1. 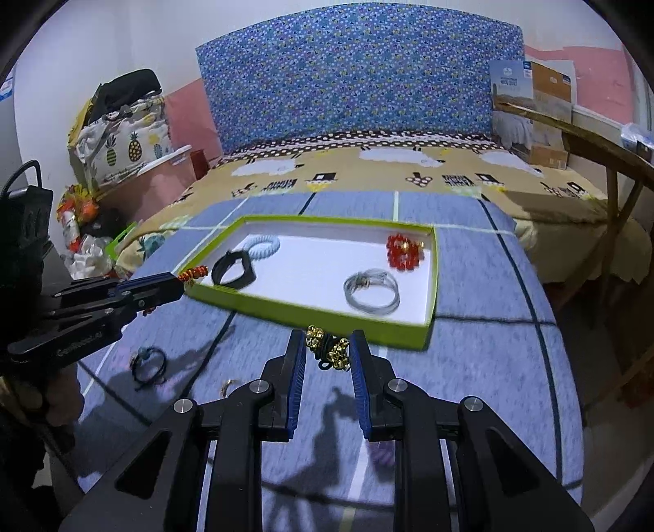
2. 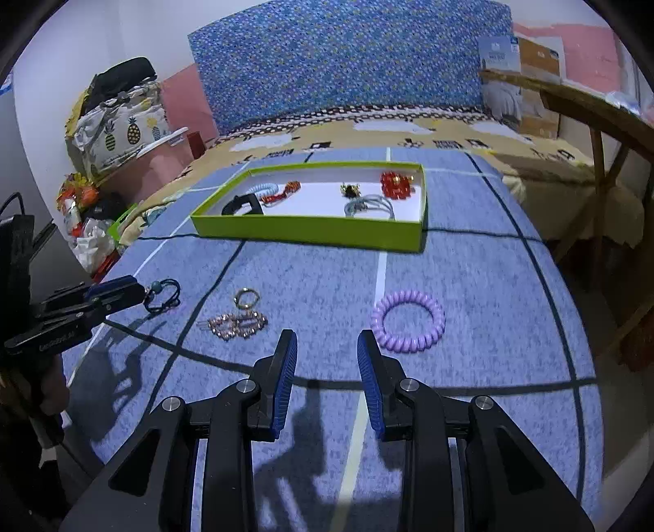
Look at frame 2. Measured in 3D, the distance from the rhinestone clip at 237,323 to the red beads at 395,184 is 244 mm.
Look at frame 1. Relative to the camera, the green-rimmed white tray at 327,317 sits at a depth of 202 mm.
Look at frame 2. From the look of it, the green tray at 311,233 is 242 mm from the camera.
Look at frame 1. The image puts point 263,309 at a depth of 228 mm.
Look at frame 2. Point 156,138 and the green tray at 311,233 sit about 1169 mm from each other.
